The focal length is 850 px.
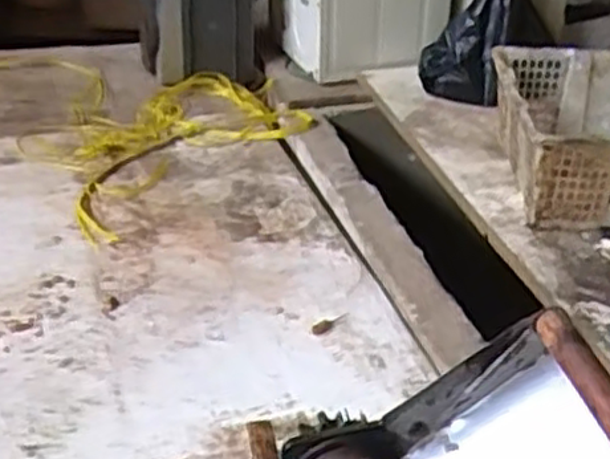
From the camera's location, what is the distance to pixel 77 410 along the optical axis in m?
0.973

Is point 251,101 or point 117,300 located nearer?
point 117,300

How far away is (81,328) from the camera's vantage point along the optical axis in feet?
3.579

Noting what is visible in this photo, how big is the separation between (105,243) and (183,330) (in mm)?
243

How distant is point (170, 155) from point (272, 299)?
457 mm

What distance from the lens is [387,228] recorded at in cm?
129.2

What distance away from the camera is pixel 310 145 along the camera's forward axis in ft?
5.052

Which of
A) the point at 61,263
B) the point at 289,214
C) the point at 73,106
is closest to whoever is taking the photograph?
the point at 61,263

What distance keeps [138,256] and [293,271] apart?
0.223 m

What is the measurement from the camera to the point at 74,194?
4.599ft

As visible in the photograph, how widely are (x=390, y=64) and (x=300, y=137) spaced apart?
1.102 feet

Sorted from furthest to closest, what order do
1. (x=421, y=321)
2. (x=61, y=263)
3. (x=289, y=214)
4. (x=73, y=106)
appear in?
(x=73, y=106) > (x=289, y=214) > (x=61, y=263) > (x=421, y=321)

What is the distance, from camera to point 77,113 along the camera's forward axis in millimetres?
1622

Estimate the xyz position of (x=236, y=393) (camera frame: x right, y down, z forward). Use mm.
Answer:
(-77, 187, 987)

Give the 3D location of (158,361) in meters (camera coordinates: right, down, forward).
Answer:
(-0.174, 0.158, 1.044)

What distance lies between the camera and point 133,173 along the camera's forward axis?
1.465 metres

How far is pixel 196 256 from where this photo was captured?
1.249m

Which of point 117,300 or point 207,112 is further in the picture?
point 207,112

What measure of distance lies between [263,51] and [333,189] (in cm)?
76.1

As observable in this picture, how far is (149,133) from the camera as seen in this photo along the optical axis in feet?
5.161

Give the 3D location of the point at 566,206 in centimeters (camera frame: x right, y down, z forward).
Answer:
(38.5, -3.4, 121.5)

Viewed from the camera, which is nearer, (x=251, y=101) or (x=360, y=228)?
(x=360, y=228)
